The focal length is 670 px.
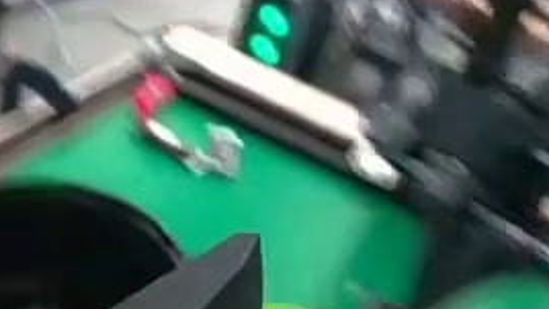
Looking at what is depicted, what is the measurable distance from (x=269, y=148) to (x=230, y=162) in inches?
2.80

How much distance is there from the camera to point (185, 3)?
3.324 m

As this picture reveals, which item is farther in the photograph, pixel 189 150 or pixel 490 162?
pixel 189 150

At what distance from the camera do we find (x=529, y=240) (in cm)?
34.3

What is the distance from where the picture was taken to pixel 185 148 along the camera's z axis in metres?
0.757

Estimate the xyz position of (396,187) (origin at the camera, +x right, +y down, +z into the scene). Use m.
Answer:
(0.150, 0.040, 0.801)

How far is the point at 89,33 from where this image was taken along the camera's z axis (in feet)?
9.209

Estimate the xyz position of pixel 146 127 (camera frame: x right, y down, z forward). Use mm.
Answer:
(-140, -30, 769)

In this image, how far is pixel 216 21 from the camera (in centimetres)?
324.2

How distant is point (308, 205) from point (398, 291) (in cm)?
14.4

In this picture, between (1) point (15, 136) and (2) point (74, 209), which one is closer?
(2) point (74, 209)

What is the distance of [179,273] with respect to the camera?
9.0 centimetres

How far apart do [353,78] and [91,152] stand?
2.262m

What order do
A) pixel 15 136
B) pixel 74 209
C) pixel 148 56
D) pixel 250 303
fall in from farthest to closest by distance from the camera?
pixel 148 56, pixel 15 136, pixel 74 209, pixel 250 303

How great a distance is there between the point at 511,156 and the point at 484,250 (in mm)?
54

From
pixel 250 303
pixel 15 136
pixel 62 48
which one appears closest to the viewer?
pixel 250 303

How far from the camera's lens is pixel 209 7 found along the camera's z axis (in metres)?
3.358

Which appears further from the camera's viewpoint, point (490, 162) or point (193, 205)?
point (193, 205)

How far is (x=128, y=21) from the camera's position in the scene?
298.5 cm

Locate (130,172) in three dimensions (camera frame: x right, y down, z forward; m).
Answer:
(-0.145, 0.019, 0.708)

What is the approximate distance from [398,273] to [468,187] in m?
0.355

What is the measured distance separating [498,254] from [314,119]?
0.553 meters

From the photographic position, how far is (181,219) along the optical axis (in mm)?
671
